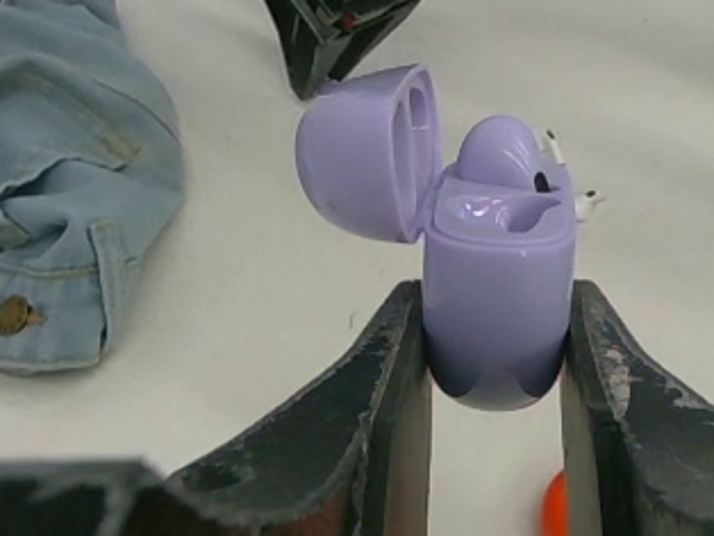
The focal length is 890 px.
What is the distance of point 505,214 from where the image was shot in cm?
11.8

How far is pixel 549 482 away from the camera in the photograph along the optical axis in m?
0.354

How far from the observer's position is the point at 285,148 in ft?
1.676

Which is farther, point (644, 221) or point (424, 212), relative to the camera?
point (644, 221)

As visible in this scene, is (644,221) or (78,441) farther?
(644,221)

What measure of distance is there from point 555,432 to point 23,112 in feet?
0.959

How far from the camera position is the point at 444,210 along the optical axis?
11.7 cm

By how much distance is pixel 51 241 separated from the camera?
0.391 m

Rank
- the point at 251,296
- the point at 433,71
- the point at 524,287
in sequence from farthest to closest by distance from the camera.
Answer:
the point at 433,71 > the point at 251,296 > the point at 524,287

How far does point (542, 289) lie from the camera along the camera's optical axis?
0.358 feet

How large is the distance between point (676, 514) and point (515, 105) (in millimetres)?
503

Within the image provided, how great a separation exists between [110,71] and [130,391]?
0.597 ft

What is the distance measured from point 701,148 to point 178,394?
0.323 m

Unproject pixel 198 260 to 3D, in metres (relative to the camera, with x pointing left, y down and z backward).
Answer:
(0.074, -0.005, -0.449)

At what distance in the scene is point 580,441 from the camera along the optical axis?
0.355 feet

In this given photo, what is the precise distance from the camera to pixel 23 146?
0.428 meters

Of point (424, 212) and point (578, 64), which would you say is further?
point (578, 64)

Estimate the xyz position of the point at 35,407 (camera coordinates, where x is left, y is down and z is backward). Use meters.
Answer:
(0.127, 0.055, -0.391)

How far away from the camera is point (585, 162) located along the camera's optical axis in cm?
49.7

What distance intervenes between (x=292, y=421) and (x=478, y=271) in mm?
29

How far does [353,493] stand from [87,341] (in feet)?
1.090

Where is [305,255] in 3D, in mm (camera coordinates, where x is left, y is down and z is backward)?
(24, -7, -449)

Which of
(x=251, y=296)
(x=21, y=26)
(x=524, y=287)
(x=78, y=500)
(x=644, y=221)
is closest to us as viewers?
(x=78, y=500)
